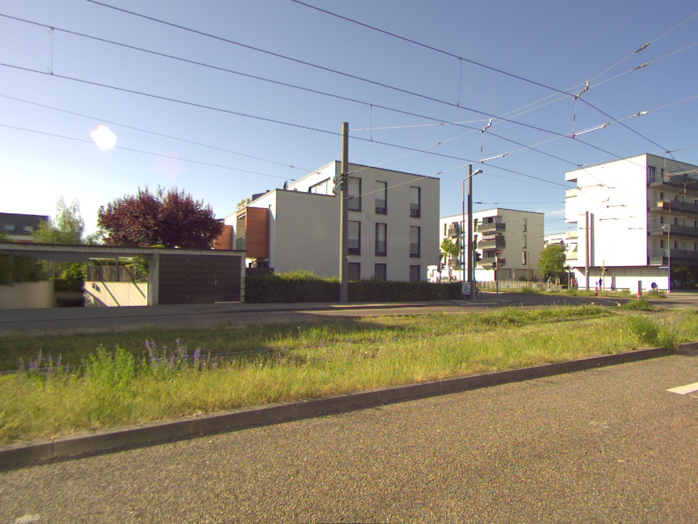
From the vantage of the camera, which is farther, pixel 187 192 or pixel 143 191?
pixel 187 192

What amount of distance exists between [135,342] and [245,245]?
1865 cm

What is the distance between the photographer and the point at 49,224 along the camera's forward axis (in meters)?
51.2

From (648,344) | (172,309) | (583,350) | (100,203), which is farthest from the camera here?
(100,203)

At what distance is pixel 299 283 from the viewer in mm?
23435

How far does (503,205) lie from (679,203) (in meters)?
25.4

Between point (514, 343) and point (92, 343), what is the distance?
26.7ft

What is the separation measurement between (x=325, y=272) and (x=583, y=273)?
44.9m

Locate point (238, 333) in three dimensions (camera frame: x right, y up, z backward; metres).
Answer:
(-2.52, -1.58, -9.85)

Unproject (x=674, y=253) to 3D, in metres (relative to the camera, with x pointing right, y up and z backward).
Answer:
(40.13, 1.05, -52.77)

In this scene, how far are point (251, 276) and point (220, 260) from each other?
174cm

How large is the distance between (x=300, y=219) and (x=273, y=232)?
6.68ft

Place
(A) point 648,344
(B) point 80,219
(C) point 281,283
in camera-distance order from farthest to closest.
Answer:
1. (B) point 80,219
2. (C) point 281,283
3. (A) point 648,344

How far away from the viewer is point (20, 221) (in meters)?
60.4

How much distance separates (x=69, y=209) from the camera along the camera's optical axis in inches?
2049

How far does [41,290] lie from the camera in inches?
1227

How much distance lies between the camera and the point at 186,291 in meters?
20.8

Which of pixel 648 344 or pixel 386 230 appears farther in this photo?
pixel 386 230

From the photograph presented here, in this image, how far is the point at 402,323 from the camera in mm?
12176

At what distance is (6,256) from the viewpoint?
2112cm

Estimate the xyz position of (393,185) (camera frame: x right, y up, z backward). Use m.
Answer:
(3.32, 5.43, -31.90)

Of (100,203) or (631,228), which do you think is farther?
(631,228)

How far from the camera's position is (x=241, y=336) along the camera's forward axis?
981 centimetres
